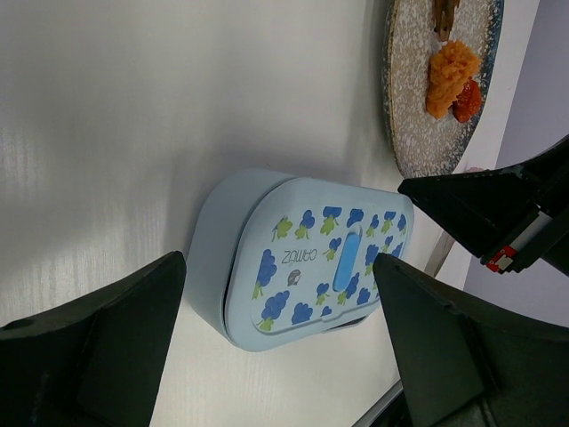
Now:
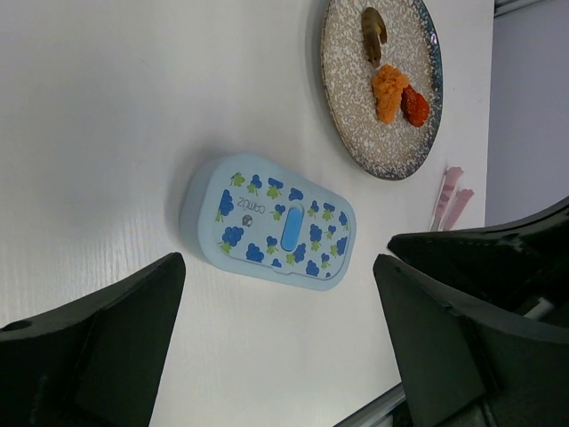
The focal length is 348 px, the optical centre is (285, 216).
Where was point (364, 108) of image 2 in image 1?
[416, 96]
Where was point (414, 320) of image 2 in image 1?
on the gripper
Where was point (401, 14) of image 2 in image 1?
out of view
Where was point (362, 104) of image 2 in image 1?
[414, 90]
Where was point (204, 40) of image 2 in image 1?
out of view
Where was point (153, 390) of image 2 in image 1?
on the gripper
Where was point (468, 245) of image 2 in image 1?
moved
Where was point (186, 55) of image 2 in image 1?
out of view
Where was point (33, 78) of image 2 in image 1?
out of view
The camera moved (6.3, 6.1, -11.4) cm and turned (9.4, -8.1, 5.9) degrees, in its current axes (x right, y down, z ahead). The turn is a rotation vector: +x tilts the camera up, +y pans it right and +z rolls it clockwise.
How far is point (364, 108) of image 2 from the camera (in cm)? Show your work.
In image 1: (416, 96)
Lens distortion: small
With the camera's turn undone = (416, 96) rotated by (-9.4, 8.1, -5.9) degrees = (457, 136)
Disparity in x = 457 − 364 = 93 px
Pixels from centre = 457 − 285 = 172 px
Depth = (focal length × move right − pixels from centre × move ahead) ÷ disparity = (348 × 6.3 − 172 × (-11.4)) ÷ 93 = (2192.4 − (-1960.8)) ÷ 93 = 4153.2 ÷ 93 = 44.7 cm
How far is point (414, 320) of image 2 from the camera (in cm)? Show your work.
In image 1: it moves with the camera, so can't triangulate
Depth by eye ≈ 10.8 cm
